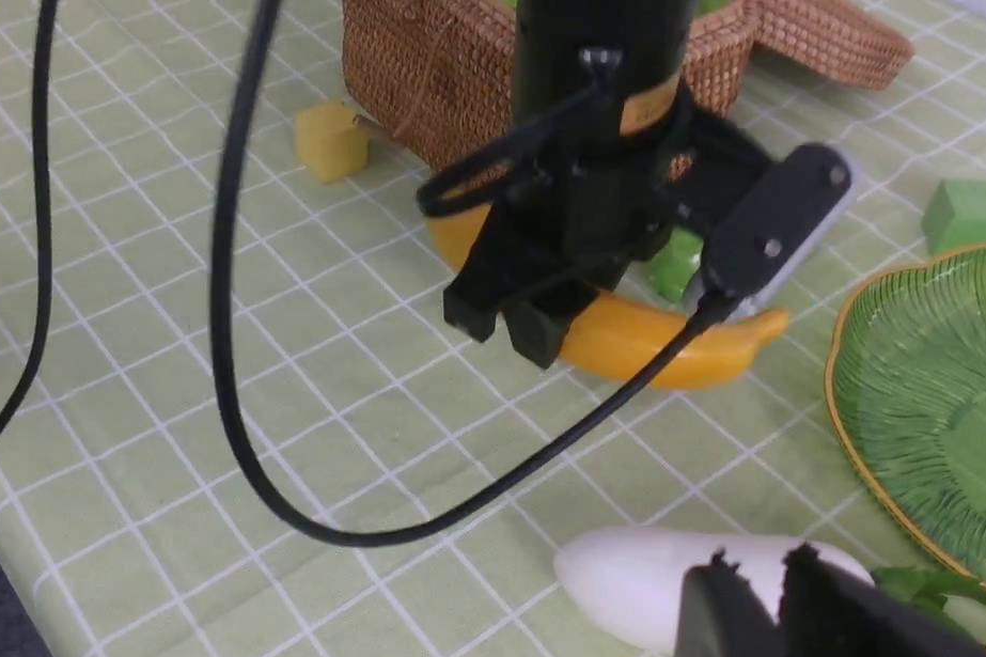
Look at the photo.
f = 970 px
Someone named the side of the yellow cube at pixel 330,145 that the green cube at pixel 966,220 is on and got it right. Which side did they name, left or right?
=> Right.
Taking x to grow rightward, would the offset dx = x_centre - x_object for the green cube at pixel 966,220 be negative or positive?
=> Negative.
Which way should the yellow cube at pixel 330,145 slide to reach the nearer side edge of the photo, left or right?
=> Left.
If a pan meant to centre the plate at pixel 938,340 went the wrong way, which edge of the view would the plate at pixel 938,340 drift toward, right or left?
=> Right.
